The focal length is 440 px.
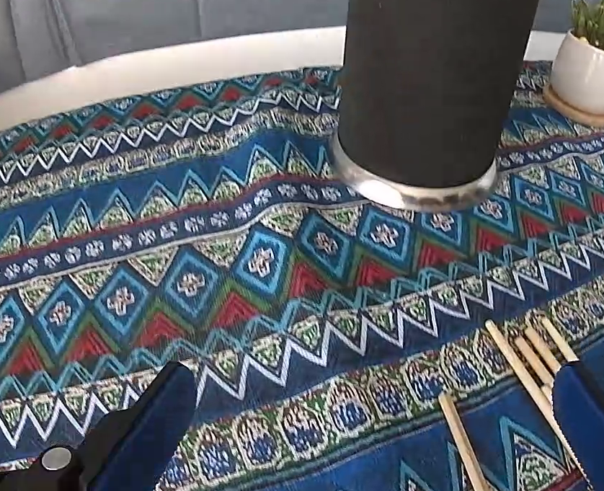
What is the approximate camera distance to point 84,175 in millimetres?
282

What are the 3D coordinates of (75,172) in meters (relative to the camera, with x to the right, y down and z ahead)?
(-0.163, -0.050, 0.285)

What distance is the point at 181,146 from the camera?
0.990 ft

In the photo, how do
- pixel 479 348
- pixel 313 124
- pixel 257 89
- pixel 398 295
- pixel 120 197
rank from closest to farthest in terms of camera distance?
1. pixel 479 348
2. pixel 398 295
3. pixel 120 197
4. pixel 313 124
5. pixel 257 89

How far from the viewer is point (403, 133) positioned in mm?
231

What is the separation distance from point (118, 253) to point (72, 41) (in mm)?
313

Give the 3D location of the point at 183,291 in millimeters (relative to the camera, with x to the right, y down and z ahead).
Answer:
(-58, 22, 212)

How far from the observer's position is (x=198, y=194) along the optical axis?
262 mm

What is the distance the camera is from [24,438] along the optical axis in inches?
6.04

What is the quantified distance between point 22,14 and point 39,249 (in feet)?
1.000

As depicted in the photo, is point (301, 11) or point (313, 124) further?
point (301, 11)

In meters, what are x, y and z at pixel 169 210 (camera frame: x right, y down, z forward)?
(-0.079, -0.020, 0.254)

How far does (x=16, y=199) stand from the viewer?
10.46 inches

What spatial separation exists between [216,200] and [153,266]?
0.196 feet

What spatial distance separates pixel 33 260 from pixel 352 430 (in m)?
0.198

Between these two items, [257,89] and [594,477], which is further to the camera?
[257,89]

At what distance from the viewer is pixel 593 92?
328 mm

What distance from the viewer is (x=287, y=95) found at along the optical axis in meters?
0.339

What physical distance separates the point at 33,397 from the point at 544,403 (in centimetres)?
22.6

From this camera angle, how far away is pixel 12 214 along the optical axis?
0.836ft

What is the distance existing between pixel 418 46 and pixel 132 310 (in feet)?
0.615

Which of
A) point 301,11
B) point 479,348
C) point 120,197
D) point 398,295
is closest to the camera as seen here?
point 479,348

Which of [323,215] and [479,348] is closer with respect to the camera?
[479,348]
